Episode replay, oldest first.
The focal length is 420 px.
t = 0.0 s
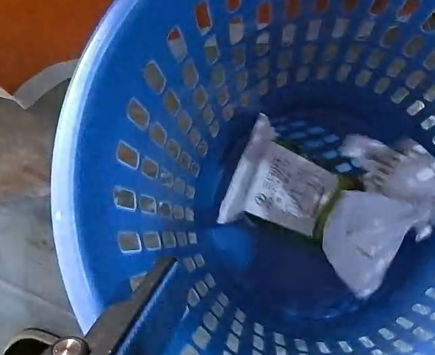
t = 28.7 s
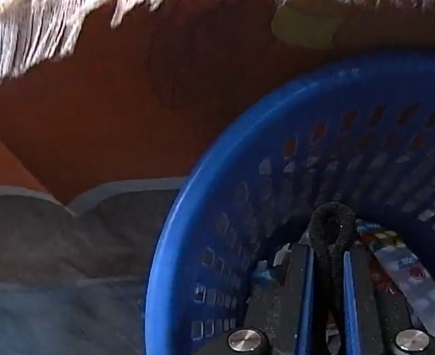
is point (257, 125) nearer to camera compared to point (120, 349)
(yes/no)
Yes
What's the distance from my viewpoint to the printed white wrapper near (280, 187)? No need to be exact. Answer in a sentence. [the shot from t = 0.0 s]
Measured from the camera, the printed white wrapper near (280, 187) is 341 mm away.
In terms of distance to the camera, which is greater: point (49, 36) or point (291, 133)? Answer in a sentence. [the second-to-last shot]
Of point (49, 36) and point (291, 133), the more distant from the viewpoint is point (291, 133).
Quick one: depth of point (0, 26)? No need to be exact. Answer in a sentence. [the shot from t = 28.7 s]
Relative to the camera, point (0, 26) sits at a depth of 135 mm.
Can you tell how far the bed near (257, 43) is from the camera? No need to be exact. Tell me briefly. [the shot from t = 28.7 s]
The bed near (257, 43) sits 156 mm from the camera.
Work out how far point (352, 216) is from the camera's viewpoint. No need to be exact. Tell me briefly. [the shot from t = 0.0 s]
Point (352, 216) has a depth from the camera of 294 mm.
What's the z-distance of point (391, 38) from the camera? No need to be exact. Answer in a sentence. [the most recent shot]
The distance from the camera to point (391, 38) comes out to 158 mm.
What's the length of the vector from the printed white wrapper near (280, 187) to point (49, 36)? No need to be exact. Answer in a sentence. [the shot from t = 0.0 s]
The printed white wrapper near (280, 187) and point (49, 36) are 214 mm apart.
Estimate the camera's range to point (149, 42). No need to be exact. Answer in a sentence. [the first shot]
The estimated depth of point (149, 42) from the camera is 157 mm.
